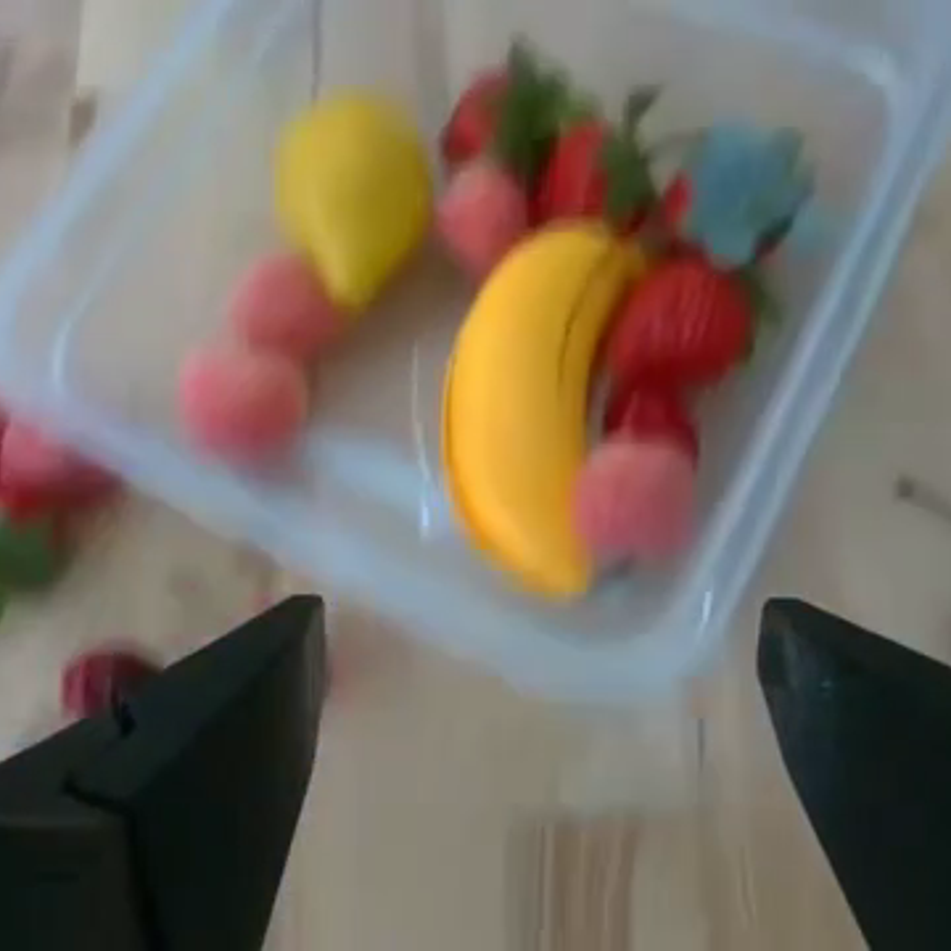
When the pink fruit located at (286, 318) and the banana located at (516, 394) are slid together sideways, which edge of the pink fruit located at (286, 318) makes contact, right or left? -> right
In a photo editor, should I drag the pink fruit located at (286, 318) right or left to bring it horizontally closer to the small red strawberry located at (645, 418)? -> right
Which direction of camera yaw, left or right, would bring the small red strawberry located at (645, 418) closer to the middle of the image? -> right
